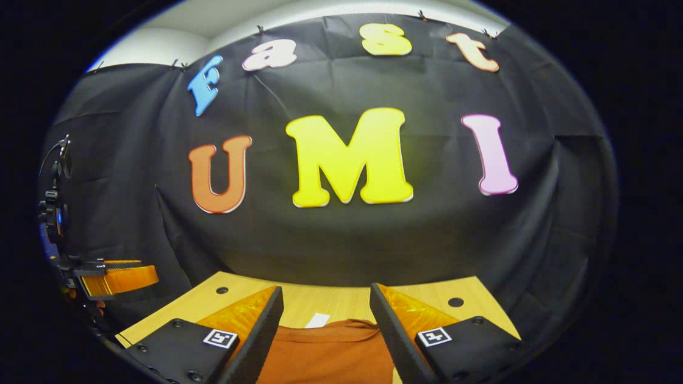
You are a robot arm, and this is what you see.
In three-dimensional space, how far apart are the spot at (276, 169) and the spot at (227, 197)? -> 9 in
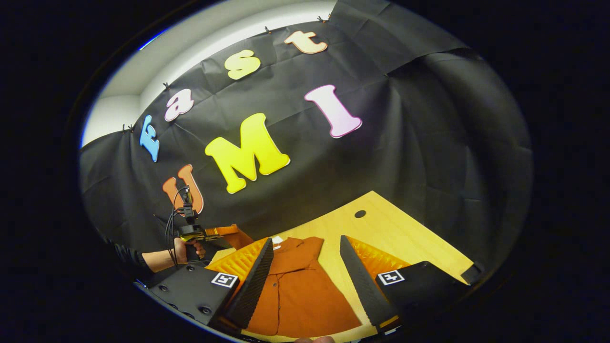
In three-dimensional space, how far apart are the wooden table at (405, 237) and the sleeve at (236, 234)? -> 25 in
